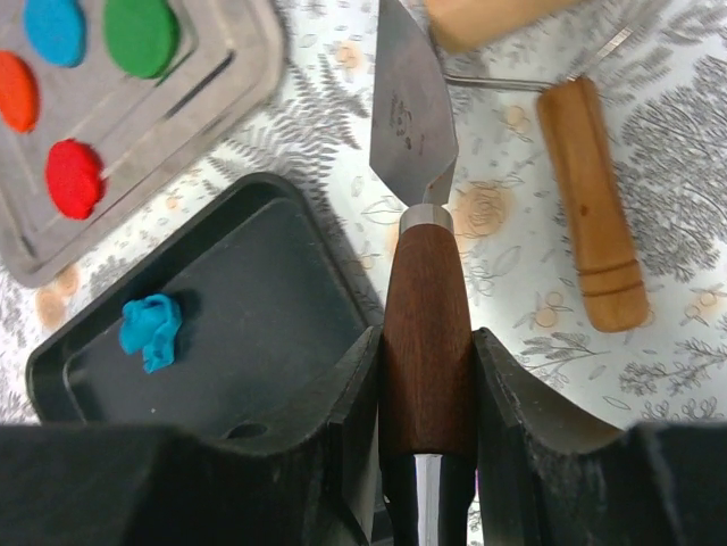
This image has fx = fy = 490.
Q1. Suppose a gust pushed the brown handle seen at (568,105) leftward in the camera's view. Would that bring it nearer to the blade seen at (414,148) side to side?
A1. yes

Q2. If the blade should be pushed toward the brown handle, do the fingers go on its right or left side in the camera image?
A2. left

